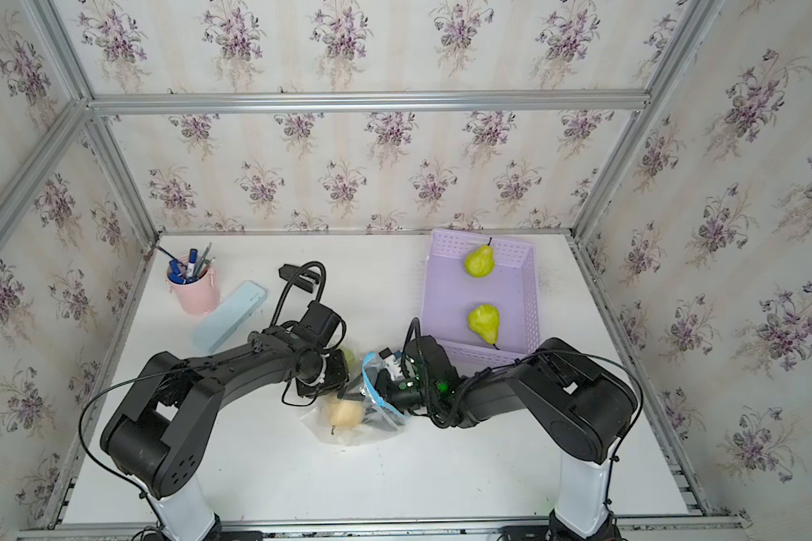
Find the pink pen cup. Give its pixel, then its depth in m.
(199, 296), 1.057 m
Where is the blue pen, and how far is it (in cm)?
(193, 253), 101.6 cm
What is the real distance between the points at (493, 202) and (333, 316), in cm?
65.7
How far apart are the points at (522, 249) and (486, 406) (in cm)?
55.8
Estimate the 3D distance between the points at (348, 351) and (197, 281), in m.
0.360
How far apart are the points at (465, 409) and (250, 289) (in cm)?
60.1
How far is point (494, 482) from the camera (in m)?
0.831
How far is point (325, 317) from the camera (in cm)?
75.4
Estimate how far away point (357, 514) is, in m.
0.791
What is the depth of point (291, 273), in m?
1.107
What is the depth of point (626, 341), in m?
1.078
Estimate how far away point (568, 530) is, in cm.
65.0
